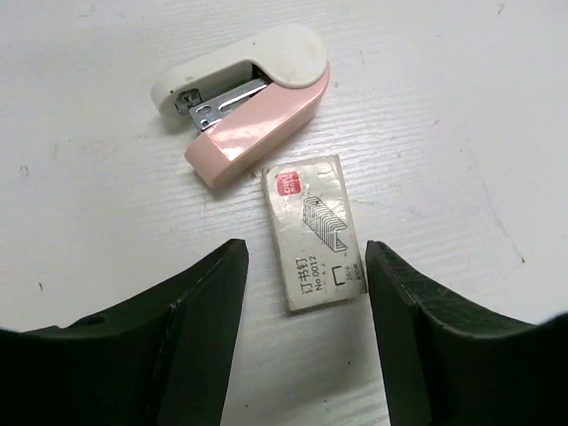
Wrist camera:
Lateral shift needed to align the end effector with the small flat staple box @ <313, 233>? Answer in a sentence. Compared with the fingertips, the small flat staple box @ <313, 233> sits off to the side by 0.3 cm to the right.
